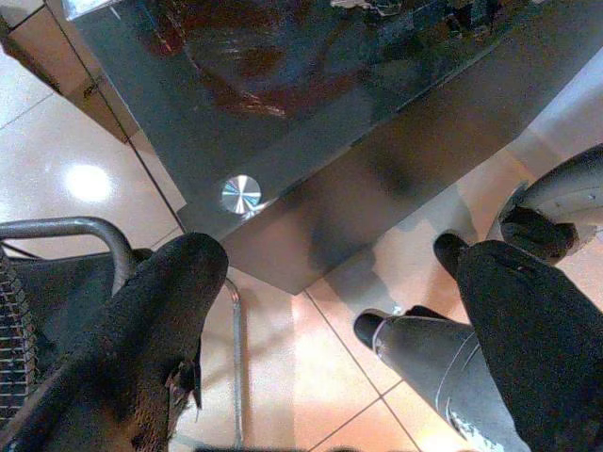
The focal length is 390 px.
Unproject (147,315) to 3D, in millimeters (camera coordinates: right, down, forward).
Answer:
(-28, 15, 67)

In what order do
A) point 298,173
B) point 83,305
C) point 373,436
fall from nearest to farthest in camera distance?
point 298,173 → point 83,305 → point 373,436

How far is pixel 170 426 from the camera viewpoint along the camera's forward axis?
0.071 metres

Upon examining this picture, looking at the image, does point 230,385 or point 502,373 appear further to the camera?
point 230,385

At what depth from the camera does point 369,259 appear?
81.0cm

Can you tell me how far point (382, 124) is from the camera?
0.303 metres

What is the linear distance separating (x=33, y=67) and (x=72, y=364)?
3.322ft

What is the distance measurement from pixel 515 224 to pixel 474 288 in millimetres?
427

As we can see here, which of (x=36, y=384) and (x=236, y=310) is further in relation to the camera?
(x=236, y=310)

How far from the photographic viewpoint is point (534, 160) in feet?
2.549

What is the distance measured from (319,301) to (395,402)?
240mm

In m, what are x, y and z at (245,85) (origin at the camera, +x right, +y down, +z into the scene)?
(-0.051, -0.121, 0.324)

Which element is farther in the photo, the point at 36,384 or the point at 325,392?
the point at 325,392

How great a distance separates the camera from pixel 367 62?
31.0cm

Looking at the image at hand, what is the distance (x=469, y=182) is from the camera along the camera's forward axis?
2.606 ft

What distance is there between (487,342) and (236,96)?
29.2 cm

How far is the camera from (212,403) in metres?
0.722

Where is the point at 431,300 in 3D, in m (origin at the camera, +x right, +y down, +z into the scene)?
(0.256, 0.149, 0.775)

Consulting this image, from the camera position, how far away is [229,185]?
299 mm

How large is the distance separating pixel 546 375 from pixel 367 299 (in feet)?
2.487

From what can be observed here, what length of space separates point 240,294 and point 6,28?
0.795m

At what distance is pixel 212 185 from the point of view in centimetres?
30.3

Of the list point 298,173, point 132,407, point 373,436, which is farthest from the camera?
point 373,436
